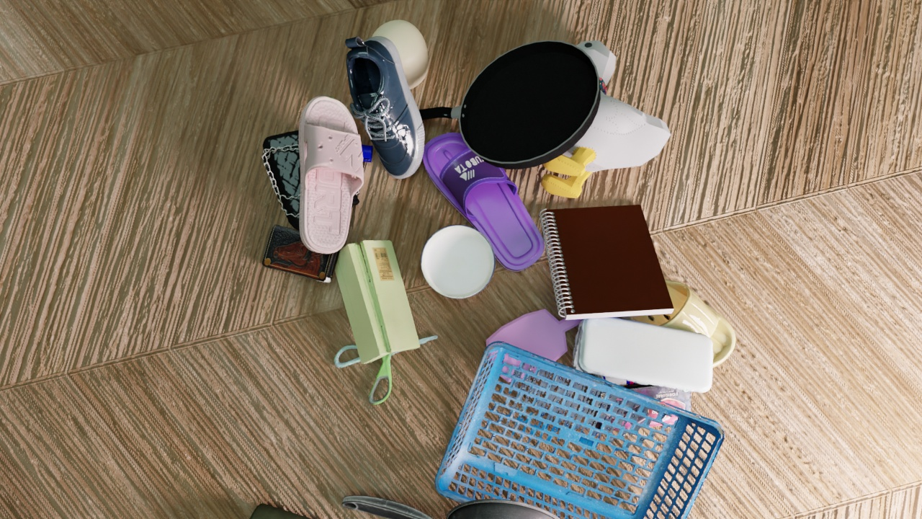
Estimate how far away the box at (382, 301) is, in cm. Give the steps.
Opposite edges: (362, 241), (394, 353)
Actual span parallel to the image plane ≈ 18.8 cm
Span in pixels = sqrt((394 - 362)^2 + (353 - 241)^2) = 116 px
Focal length ≈ 660 px
Depth = focal length * actual span / span in pixels = 660 * 18.8 / 116 = 107.0 cm
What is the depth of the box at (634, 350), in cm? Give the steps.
Opposite edges: (575, 343), (713, 364)
Actual span parallel to the image plane ≈ 21.2 cm
Span in pixels = sqrt((713 - 575)^2 + (364 - 343)^2) = 140 px
Depth = focal length * actual span / span in pixels = 660 * 21.2 / 140 = 99.9 cm
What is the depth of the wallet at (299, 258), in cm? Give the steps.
Opposite edges: (267, 243), (336, 262)
Actual span parallel to the image plane ≈ 11.5 cm
Span in pixels = sqrt((336 - 267)^2 + (262 - 243)^2) = 72 px
Depth = focal length * actual span / span in pixels = 660 * 11.5 / 72 = 105.4 cm
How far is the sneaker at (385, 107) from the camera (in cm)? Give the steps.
Opposite edges: (357, 37), (408, 177)
Actual span parallel to the image plane ≈ 23.3 cm
Span in pixels = sqrt((408 - 357)^2 + (177 - 37)^2) = 149 px
Depth = focal length * actual span / span in pixels = 660 * 23.3 / 149 = 103.2 cm
